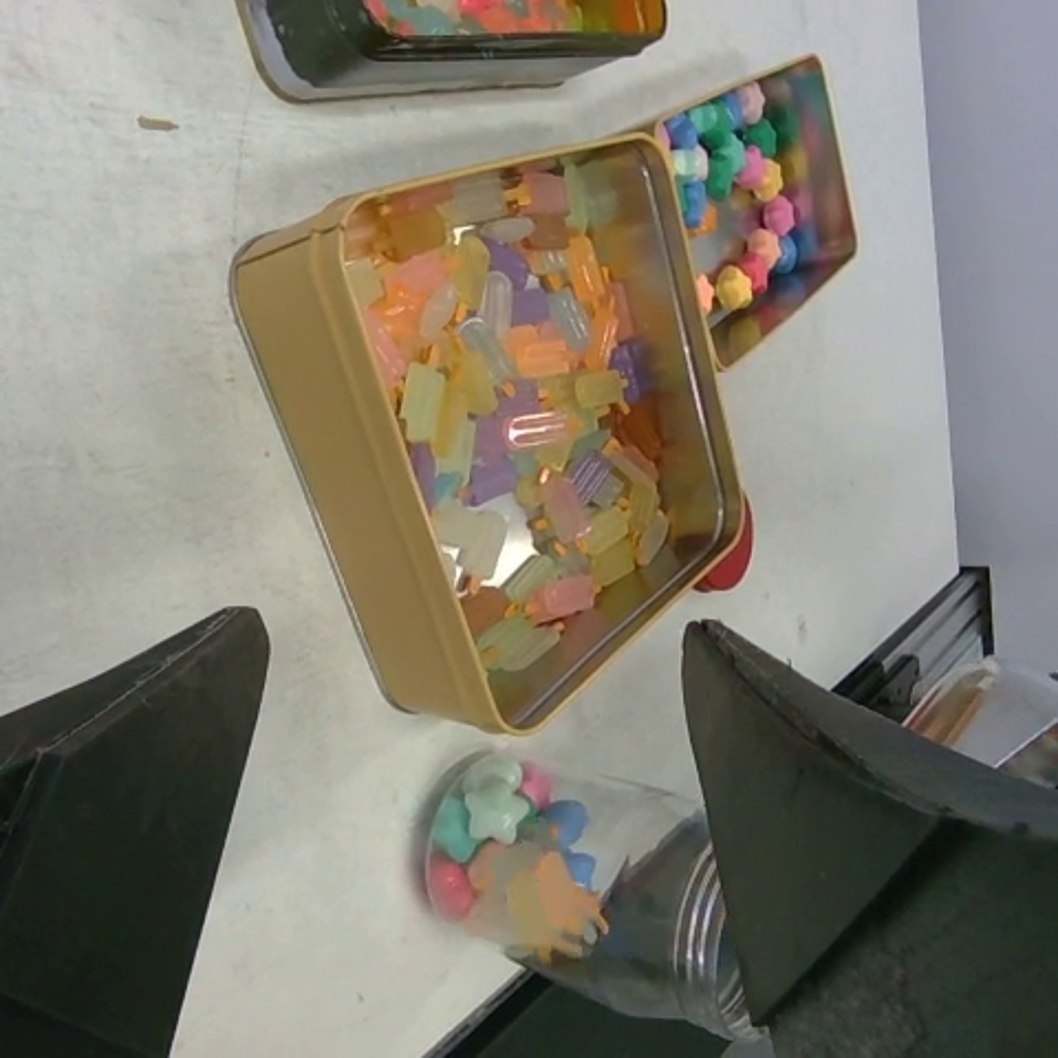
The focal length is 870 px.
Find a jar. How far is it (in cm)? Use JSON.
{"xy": [585, 876], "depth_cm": 28.6}
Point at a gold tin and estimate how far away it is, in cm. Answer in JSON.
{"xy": [296, 309], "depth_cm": 25.4}
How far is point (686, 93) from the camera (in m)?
0.461
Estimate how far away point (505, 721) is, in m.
0.298
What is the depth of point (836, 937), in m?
0.081
